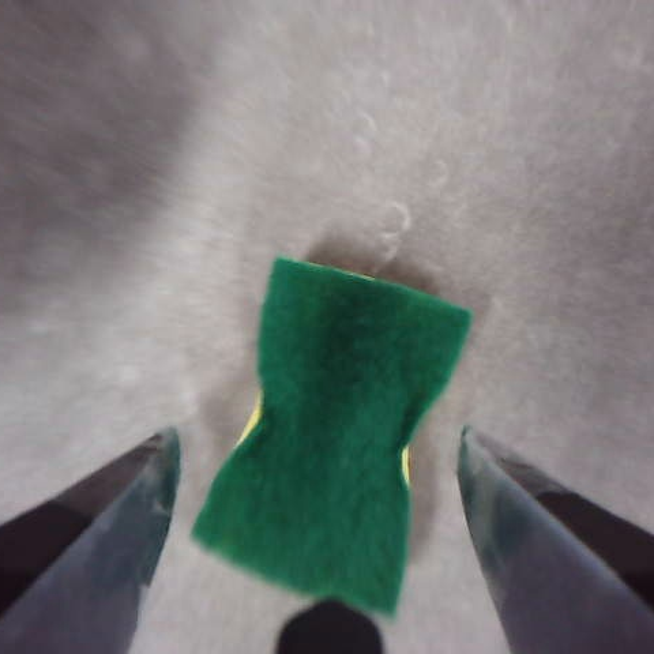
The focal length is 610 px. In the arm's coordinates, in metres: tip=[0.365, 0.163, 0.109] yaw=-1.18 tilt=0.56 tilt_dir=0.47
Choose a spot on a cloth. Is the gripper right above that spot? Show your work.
Cloth: at (337, 436)
Spot straight below the gripper: (327, 443)
Gap right in the image ~ 0.003 m
Gap up in the image ~ 0.003 m
Image right, in the arm's axes = (cos(yaw), sin(yaw)) = (cos(-1.18), sin(-1.18)) = (0.381, -0.925)
Image up, in the arm's axes = (-sin(yaw), cos(yaw)) = (0.925, 0.381)
Move = gap right * image right + gap up * image up = 0.003 * (0.381, -0.925) + 0.003 * (0.925, 0.381) = (0.004, -0.002) m
New position = tip + move = (0.365, 0.163) + (0.004, -0.002) = (0.369, 0.161) m
Length of the move = sqrt(0.004**2 + (-0.002)**2) = 0.004 m
Lined up (within 0.02 m)? 0.004 < 0.02, so yes
